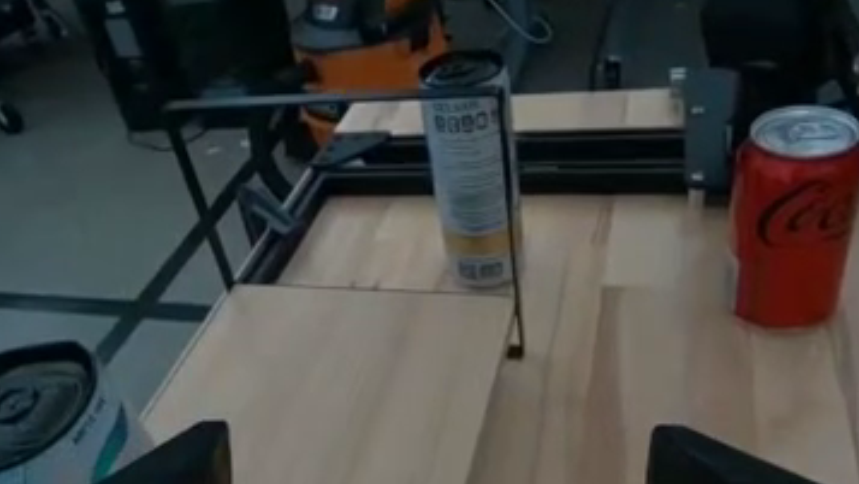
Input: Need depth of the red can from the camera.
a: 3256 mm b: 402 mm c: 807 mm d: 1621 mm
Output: b
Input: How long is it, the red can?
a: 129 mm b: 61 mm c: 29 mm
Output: a
